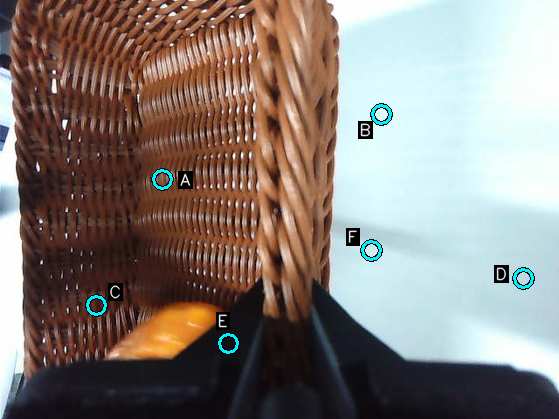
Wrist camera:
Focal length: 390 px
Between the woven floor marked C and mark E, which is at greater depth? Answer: The woven floor marked C
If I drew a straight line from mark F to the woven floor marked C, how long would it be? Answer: About 7 inches
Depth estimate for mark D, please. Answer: About 8 inches
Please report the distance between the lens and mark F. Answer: About 11 inches
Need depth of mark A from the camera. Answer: About 9 inches
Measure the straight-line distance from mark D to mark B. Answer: About 6 inches
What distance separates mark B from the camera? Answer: About 11 inches
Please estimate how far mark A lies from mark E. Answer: About 6 inches
